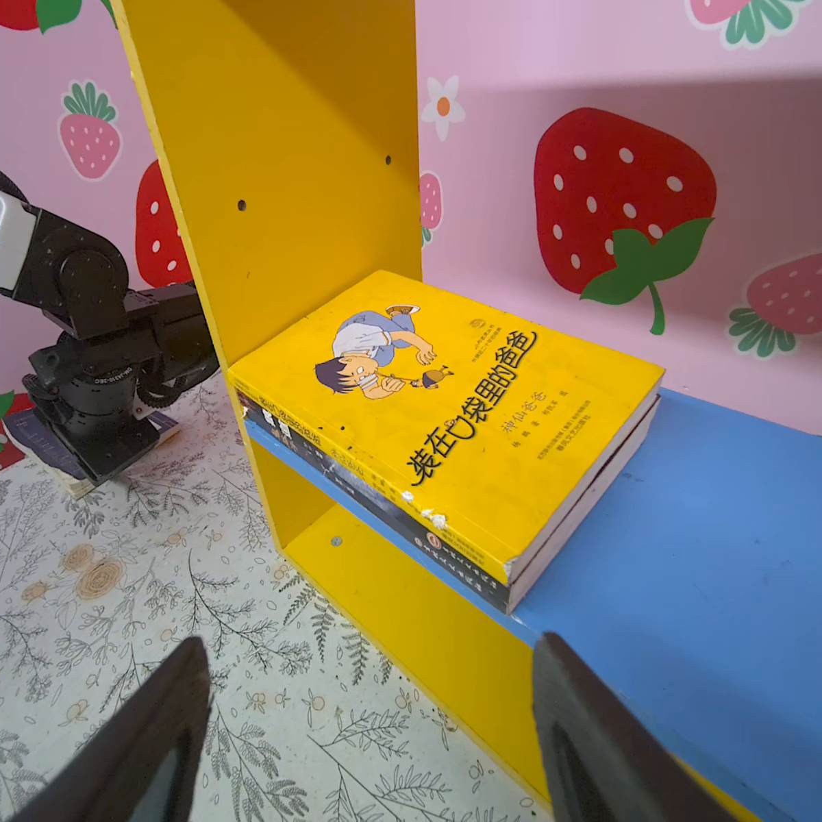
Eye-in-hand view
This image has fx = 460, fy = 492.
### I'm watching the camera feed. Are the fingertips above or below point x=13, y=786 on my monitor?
Above.

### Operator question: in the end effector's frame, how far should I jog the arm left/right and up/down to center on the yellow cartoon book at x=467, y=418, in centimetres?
Right: 5.1 cm and down: 2.3 cm.

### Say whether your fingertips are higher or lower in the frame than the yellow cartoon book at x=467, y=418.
Lower.

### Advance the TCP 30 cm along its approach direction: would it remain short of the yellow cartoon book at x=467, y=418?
No.

